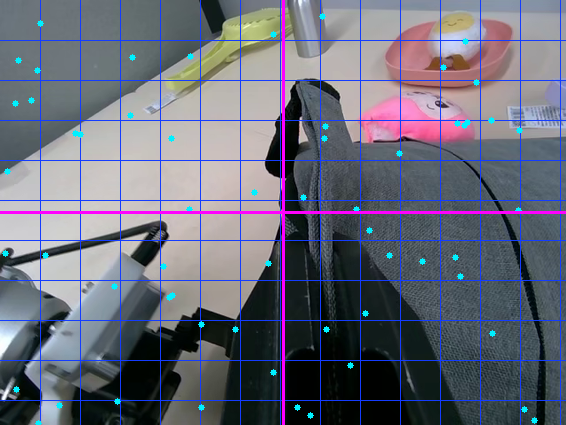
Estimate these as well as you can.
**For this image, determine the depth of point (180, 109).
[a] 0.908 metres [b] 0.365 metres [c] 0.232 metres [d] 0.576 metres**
d

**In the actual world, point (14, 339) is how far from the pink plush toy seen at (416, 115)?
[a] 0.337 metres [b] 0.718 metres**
a

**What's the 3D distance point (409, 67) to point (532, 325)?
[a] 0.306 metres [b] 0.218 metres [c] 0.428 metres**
c

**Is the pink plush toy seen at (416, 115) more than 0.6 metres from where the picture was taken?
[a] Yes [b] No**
b

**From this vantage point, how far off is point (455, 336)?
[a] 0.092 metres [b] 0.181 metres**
a

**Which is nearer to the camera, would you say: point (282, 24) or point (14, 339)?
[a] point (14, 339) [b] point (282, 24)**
a

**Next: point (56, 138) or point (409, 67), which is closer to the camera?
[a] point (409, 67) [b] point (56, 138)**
a

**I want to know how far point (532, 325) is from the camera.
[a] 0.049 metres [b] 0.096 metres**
b

